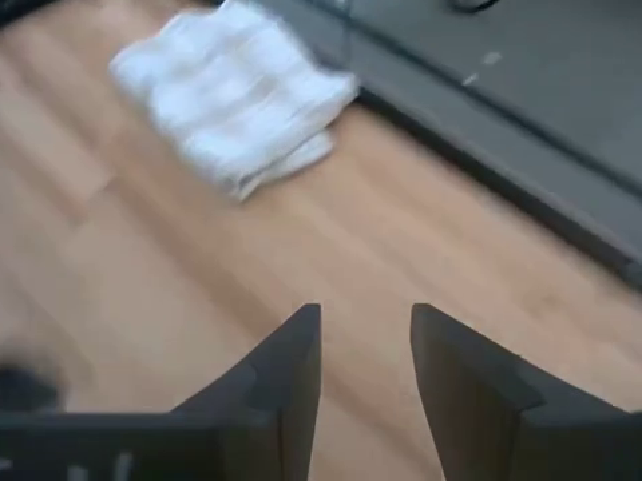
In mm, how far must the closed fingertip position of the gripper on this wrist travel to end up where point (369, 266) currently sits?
310

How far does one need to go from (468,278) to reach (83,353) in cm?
35.3

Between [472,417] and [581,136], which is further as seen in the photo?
[581,136]

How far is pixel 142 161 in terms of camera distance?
1.558 ft

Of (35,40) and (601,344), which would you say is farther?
(35,40)

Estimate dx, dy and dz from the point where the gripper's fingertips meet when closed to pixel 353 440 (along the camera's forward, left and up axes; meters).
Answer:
(0.235, -0.013, -0.141)

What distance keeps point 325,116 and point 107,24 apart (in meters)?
0.346

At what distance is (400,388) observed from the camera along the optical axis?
363 millimetres

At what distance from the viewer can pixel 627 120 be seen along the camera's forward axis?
5.380 feet

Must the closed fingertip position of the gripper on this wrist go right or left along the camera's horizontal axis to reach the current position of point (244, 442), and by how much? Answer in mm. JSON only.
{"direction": "left", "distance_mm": 21}

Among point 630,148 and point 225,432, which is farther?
point 630,148

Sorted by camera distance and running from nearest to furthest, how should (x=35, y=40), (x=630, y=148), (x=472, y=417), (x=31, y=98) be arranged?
(x=472, y=417)
(x=31, y=98)
(x=35, y=40)
(x=630, y=148)

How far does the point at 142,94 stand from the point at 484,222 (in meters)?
0.395

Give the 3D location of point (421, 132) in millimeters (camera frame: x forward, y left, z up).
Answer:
(485, -114, 121)

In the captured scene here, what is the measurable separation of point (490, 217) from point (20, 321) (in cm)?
45.7

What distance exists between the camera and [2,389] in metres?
0.206

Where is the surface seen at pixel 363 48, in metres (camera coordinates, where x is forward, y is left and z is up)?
(1.824, -0.179, 0.810)

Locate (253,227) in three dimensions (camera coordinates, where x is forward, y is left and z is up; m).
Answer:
(0.436, 0.067, 0.013)

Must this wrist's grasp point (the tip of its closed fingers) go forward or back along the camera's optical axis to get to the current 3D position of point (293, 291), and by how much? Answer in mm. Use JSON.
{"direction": "forward", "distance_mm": 295}

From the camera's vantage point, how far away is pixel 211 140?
0.441 m

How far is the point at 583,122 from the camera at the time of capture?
5.363ft

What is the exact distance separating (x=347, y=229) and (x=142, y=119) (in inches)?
10.77

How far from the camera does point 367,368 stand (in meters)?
0.371

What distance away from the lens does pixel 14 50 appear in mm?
557

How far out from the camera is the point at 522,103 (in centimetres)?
167.7

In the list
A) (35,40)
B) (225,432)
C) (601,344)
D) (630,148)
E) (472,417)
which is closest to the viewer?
(225,432)

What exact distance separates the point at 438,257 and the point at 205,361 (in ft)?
0.774
